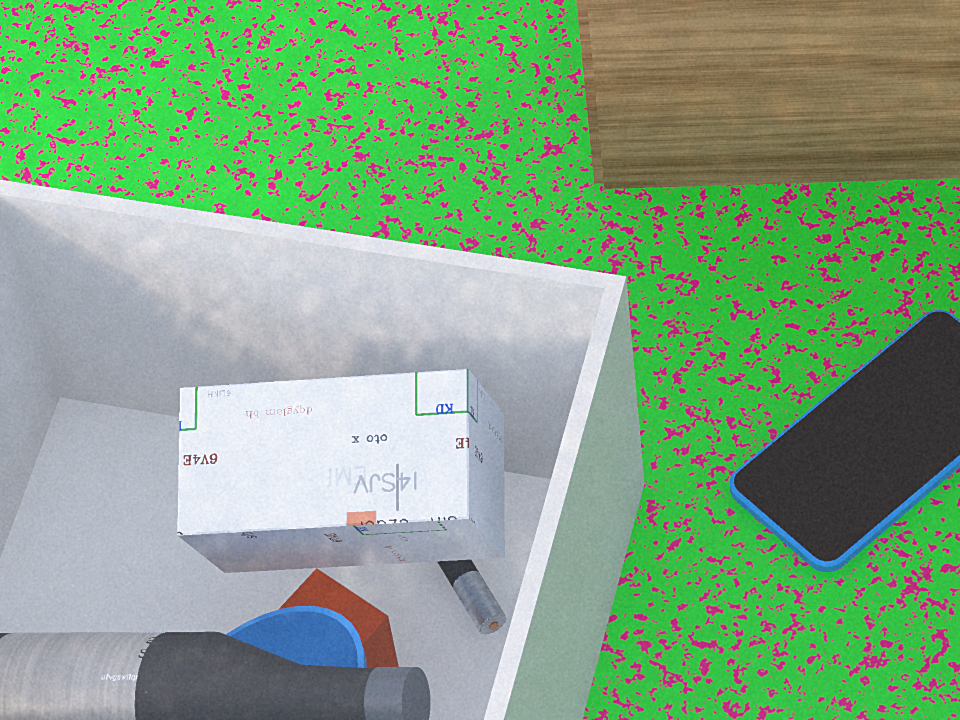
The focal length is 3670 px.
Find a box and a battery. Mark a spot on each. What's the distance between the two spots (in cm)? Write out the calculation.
Box: at (342, 471), depth ≈ 159.7 cm
Battery: at (474, 595), depth ≈ 170.0 cm
Offset across the image ≈ 8.3 cm
Depth offset = 170.0 - 159.7 = 10.3 cm
Distance = √(offset across the image² + depth offset²) = √(8.3² + 10.3²) = 13.2 cm
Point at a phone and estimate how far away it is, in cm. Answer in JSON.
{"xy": [862, 449], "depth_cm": 173.7}
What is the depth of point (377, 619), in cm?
164.9
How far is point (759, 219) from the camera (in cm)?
182.8
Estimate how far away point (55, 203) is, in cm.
165.6
